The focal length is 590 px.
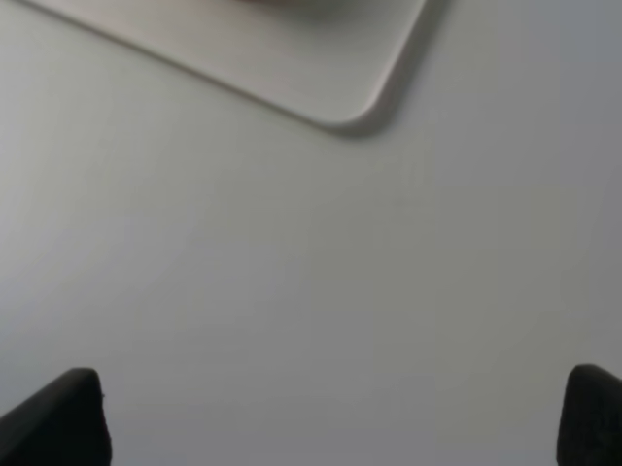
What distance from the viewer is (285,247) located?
39.6cm

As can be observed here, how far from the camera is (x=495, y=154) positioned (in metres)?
0.418

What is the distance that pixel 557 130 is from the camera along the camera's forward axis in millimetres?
424

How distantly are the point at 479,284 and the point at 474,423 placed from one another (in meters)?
0.087

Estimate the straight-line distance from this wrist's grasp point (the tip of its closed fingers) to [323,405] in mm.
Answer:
261

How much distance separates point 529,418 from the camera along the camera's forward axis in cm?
37.1

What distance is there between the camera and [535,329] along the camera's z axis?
38.5 cm

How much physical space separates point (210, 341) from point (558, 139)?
27.8 cm

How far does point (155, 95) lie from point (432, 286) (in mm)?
232

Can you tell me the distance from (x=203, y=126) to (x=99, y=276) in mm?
124

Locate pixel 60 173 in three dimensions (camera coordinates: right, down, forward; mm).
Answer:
(-171, -42, 404)

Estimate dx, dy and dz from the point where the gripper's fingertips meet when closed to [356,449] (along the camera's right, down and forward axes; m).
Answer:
(0.024, 0.101, 0.244)

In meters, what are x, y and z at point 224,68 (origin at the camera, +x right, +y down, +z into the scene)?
(-0.065, -0.123, 0.437)

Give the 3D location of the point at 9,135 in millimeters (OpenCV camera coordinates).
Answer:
(-209, -69, 412)

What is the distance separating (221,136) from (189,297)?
11.5cm

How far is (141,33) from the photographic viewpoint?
1.452ft

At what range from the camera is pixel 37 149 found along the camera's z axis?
407 millimetres

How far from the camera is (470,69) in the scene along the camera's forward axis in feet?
1.429

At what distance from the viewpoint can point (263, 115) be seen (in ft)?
1.397

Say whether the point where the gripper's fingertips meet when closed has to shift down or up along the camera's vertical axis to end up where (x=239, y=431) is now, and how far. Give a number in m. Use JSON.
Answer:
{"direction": "down", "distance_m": 0.090}

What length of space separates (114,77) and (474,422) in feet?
1.095

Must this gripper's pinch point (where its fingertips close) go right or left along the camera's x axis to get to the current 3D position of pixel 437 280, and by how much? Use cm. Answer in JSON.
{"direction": "right", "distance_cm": 8.0}
